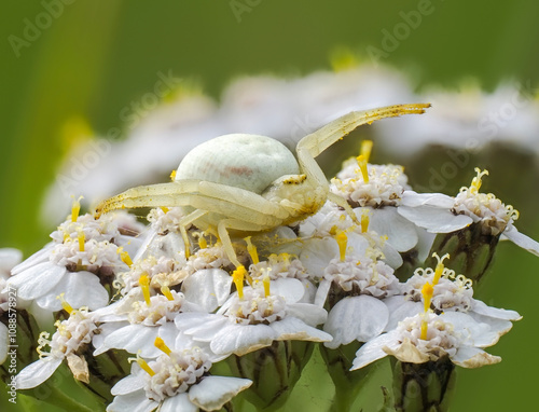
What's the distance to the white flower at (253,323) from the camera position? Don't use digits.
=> Six centimetres.
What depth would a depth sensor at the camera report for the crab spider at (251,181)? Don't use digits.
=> Six centimetres.
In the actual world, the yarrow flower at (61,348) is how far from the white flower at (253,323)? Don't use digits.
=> One centimetre.
